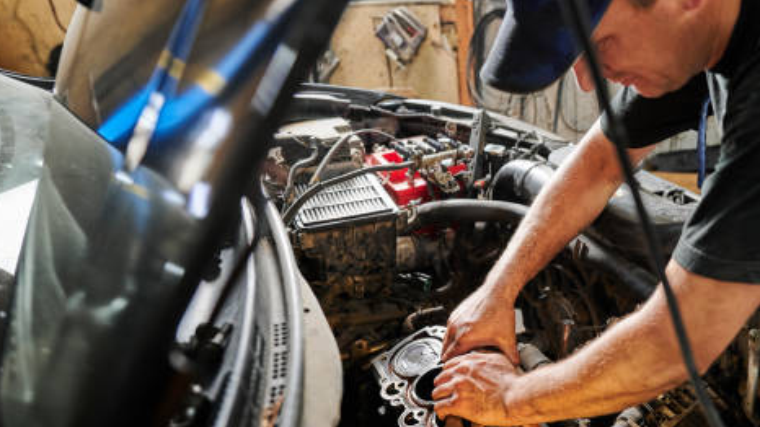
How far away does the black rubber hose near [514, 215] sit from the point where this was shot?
124 centimetres
